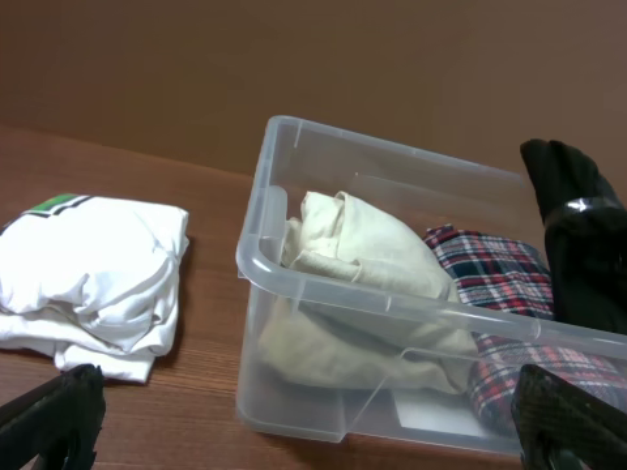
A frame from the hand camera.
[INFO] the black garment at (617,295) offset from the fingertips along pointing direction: 19.6 cm
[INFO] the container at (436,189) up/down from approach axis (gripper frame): down by 8.4 cm
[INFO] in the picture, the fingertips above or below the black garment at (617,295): below
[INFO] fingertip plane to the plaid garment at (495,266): 27.8 cm
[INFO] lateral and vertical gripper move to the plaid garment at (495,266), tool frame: right by 17.5 cm, down by 13.1 cm
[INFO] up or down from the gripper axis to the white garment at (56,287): down
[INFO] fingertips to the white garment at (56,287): 24.5 cm
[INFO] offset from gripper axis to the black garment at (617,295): right by 23.1 cm, down by 10.8 cm
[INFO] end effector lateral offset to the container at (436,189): right by 13.4 cm
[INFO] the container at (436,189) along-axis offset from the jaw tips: 36.0 cm
